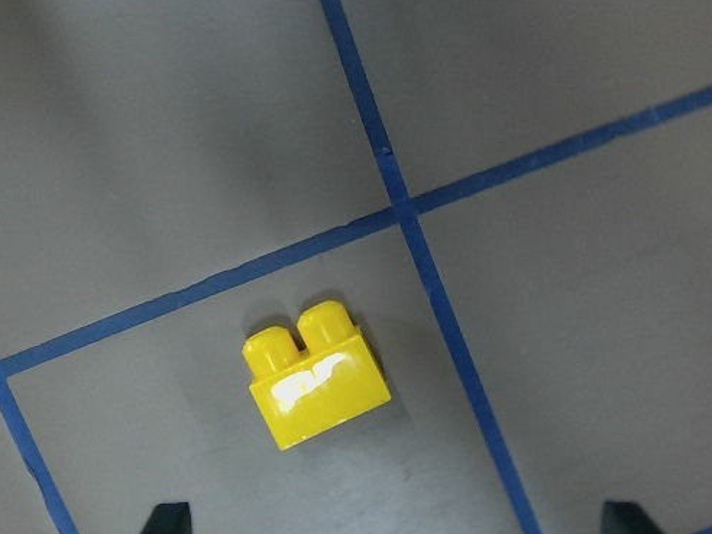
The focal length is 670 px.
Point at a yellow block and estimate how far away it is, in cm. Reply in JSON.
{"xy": [310, 390], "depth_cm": 33.5}
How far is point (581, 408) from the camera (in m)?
0.372
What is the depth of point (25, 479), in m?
0.369
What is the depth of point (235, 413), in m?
0.368
